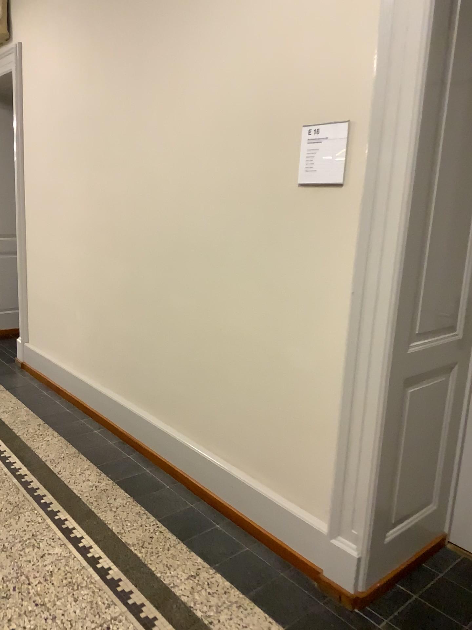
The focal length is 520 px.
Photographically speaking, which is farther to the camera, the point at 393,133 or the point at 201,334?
the point at 201,334

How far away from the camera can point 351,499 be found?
6.23 ft

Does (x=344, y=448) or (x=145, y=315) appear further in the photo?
(x=145, y=315)

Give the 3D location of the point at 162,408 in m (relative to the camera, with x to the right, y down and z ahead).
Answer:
(-0.41, 0.56, 2.91)

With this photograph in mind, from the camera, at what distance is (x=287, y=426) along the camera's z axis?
2162 mm

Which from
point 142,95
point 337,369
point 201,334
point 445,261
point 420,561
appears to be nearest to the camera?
point 445,261

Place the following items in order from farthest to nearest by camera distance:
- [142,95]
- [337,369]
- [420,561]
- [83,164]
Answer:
[83,164] → [142,95] → [420,561] → [337,369]

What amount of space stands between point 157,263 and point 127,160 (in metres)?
0.63

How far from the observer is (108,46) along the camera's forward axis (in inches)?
117

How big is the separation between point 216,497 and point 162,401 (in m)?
0.64

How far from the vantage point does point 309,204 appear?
6.47ft

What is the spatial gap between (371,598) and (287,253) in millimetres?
1345

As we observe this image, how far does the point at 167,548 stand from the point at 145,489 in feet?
1.54

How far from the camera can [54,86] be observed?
355 centimetres

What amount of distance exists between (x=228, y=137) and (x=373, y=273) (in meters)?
0.96

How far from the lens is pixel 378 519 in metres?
1.89

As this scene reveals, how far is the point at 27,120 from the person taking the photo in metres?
3.86

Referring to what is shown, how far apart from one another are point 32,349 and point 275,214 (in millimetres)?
2878

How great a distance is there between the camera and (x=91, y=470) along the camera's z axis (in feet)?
9.00

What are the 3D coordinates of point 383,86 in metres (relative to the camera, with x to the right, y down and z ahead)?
(0.47, -0.70, 1.65)

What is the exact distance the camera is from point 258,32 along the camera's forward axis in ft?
6.83

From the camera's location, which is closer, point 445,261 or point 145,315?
point 445,261

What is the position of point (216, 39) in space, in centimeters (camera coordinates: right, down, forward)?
(-8, -117, 227)
